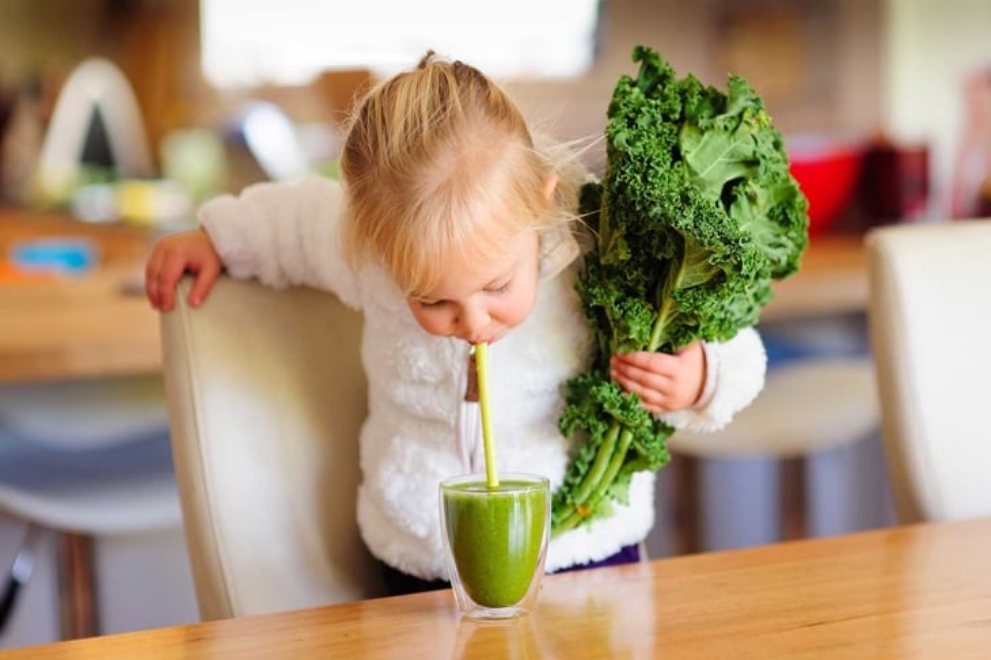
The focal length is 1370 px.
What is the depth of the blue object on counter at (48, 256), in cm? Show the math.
Opposite edges: (9, 256), (97, 256)
Actual size ≈ 19.2 cm
Apparent size = 97 - 9 = 88 px
Distance = focal length × actual size / apparent size = 1370 × 19.2 / 88 = 298.9 cm
